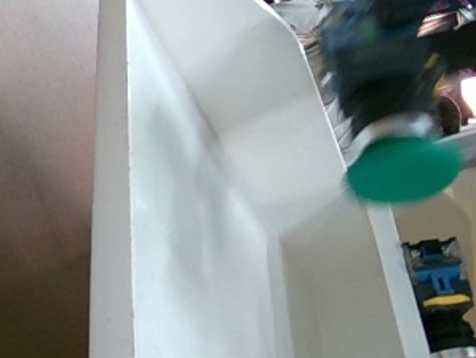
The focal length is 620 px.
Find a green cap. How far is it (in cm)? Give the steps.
Position in the image: (406, 165)
Endpoints: (347, 170), (460, 170)
Apparent size = 460 - 347 = 113 px
Physical size ≈ 4.7 cm
Depth = focal length · physical size / apparent size = 620 · 4.7 / 113 = 25.8 cm
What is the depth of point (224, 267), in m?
0.305
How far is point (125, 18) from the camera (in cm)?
22.7
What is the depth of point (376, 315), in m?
0.344
